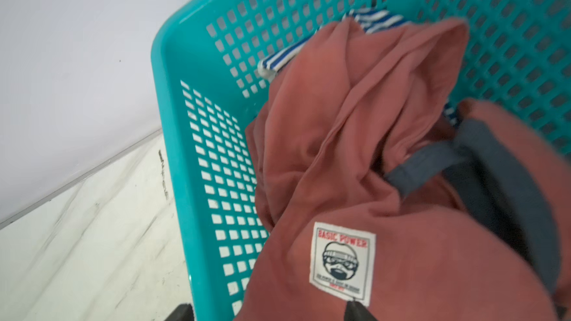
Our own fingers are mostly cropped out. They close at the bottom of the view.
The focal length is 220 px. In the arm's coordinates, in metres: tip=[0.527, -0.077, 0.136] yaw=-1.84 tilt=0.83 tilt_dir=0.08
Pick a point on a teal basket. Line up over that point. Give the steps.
Teal basket: at (520, 70)
Spot straight below the gripper: (292, 296)
Offset right in the picture ≈ 0.160 m
Offset up in the picture ≈ 0.135 m
Picture right, in the arm's axes = (cos(yaw), sin(yaw)) = (cos(-1.84), sin(-1.84)) = (-0.266, -0.964)
Picture up, in the arm's axes = (-sin(yaw), cos(yaw)) = (0.964, -0.266)
Move = offset right · picture right + offset up · picture up = 0.160 · (-0.266, -0.964) + 0.135 · (0.964, -0.266) = (0.088, -0.190) m
Target = tip + move = (0.527, -0.077) + (0.088, -0.190) = (0.615, -0.267) m
Distance to move = √(0.088² + (-0.190)²) = 0.209 m
Lined up before the move (within 0.02 m)? 0.209 ≥ 0.02, so no
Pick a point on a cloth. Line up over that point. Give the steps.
Cloth: at (462, 302)
Spot straight below the gripper: (292, 296)
Offset right in the picture ≈ 0.088 m
Offset up in the picture ≈ 0.001 m
Picture right, in the arm's axes = (cos(yaw), sin(yaw)) = (cos(-1.84), sin(-1.84)) = (-0.266, -0.964)
Picture up, in the arm's axes = (-sin(yaw), cos(yaw)) = (0.964, -0.266)
Move = offset right · picture right + offset up · picture up = 0.088 · (-0.266, -0.964) + 0.001 · (0.964, -0.266) = (-0.022, -0.085) m
Target = tip + move = (0.527, -0.077) + (-0.022, -0.085) = (0.505, -0.162) m
Distance to move = √((-0.022)² + (-0.085)²) = 0.088 m
Lined up before the move (within 0.02 m)? 0.088 ≥ 0.02, so no
